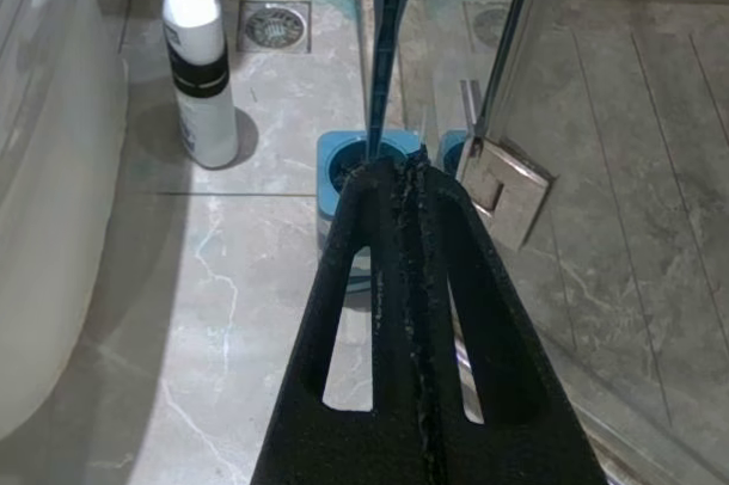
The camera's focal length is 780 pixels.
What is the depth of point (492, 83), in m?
0.502
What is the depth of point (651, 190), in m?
0.476
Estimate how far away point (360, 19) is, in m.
1.057
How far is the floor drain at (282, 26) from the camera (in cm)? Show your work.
Physical size: about 9.0 cm
Edge pixels: (242, 26), (306, 26)
Size in pixels = 306 - 242 = 64 px
Distance from the camera = focal length * physical size / size in pixels = 780 * 9.0 / 64 = 109.7 cm
